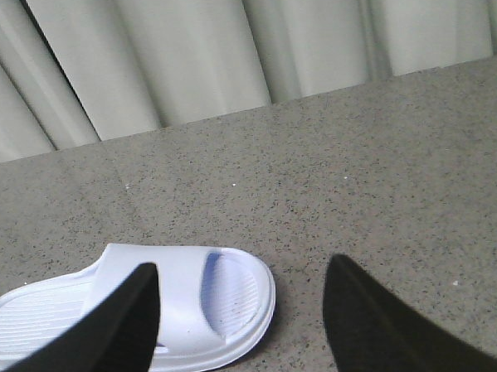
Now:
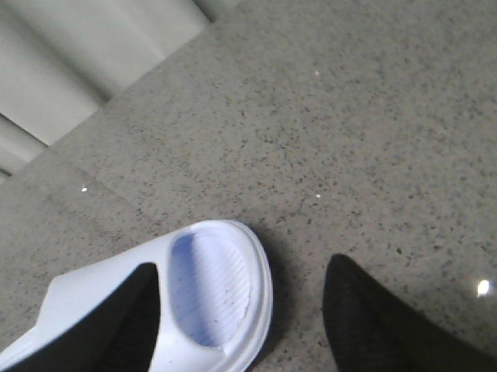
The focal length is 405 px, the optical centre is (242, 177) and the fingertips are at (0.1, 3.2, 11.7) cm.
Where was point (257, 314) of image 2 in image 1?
[258, 324]
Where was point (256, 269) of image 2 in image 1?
[267, 295]
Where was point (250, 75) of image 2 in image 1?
[294, 157]
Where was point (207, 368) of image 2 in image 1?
[211, 347]
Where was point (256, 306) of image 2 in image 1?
[260, 318]
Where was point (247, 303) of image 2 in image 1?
[253, 314]
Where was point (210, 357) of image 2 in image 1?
[215, 340]
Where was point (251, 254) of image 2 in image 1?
[265, 284]
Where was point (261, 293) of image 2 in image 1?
[266, 311]
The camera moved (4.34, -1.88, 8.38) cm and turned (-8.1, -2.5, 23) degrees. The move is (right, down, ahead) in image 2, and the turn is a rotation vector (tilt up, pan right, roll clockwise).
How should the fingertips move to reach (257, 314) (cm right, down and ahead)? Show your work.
In image 1: (258, 324)
Lens distortion: small
Corrected for the turn = (258, 324) rotated by (8.1, 2.5, -23) degrees = (318, 243)
Shift in y = 243 - 314 = -71 px
Pixels from centre = 243 - 177 = 66 px
Depth = (focal length × move down - pixels from centre × move ahead) / shift = (405 × (-1.88) - 66 × 8.38) / (-71) = (-761.4 - 553.08) / (-71) = -1314.48 / (-71) = 18.5 cm
Right of the camera = (x - centre x) × depth / focal length = (257 - 242) × 18.5 / 405 = 0.7 cm
Down from the camera = (y - centre y) × depth / focal length = (314 - 177) × 18.5 / 405 = 6.3 cm
Offset = (right, down, depth) - fingertips = (0.7, 6.3, 18.5) - (0.1, 3.2, 11.7) = (0.6, 3.1, 6.8) cm
Between the fingers? no
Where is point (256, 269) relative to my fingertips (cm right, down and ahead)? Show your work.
In image 1: (267, 295)
Lens distortion: small
Corrected for the turn = (267, 295) rotated by (8.1, 2.5, -23) degrees = (315, 215)
Shift in x = 315 - 256 = 59 px
Pixels from centre = 315 - 242 = 73 px
Depth = (focal length × move right - pixels from centre × move ahead) / shift = (405 × 4.34 - 73 × 8.38) / 59 = (1757.7 - 611.74) / 59 = 1145.96 / 59 = 19.4 cm
Right of the camera = (x - centre x) × depth / focal length = (256 - 242) × 19.4 / 405 = 0.7 cm
Down from the camera = (y - centre y) × depth / focal length = (269 - 177) × 19.4 / 405 = 4.4 cm
Offset = (right, down, depth) - fingertips = (0.7, 4.4, 19.4) - (0.1, 3.2, 11.7) = (0.6, 1.2, 7.7) cm
Between the fingers? no
